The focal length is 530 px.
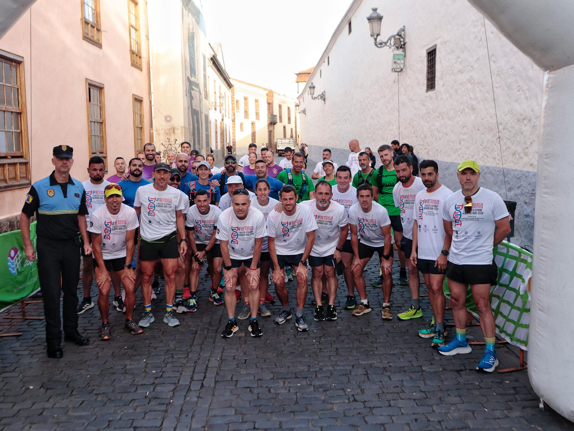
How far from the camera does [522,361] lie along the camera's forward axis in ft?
16.7

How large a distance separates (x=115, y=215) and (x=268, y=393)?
9.78 ft

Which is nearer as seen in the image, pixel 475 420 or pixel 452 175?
pixel 475 420

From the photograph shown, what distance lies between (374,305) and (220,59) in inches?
1870

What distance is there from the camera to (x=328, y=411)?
431cm

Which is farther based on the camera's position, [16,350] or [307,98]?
[307,98]

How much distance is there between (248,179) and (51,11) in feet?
22.2

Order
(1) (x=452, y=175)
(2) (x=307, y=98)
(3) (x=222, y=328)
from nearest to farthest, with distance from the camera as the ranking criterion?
1. (3) (x=222, y=328)
2. (1) (x=452, y=175)
3. (2) (x=307, y=98)

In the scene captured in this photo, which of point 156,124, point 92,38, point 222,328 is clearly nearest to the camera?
point 222,328

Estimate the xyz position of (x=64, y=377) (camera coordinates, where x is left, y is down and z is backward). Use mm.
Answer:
(2116, 1544, -5074)

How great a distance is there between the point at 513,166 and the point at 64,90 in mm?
10377

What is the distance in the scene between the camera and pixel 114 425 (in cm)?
416

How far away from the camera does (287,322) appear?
663 centimetres

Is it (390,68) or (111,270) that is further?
(390,68)

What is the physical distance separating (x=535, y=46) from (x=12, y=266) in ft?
20.6

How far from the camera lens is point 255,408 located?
14.4ft

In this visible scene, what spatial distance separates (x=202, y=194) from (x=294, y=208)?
1494 millimetres

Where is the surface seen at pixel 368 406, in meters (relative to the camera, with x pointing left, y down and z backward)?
(-0.68, 1.59, -4.37)

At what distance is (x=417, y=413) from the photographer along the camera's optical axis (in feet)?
13.9

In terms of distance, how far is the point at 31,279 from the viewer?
23.6ft

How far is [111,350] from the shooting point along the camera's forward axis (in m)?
5.74

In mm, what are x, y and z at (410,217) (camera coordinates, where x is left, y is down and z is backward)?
(-1610, 29, -6870)

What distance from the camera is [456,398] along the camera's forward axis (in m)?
4.47
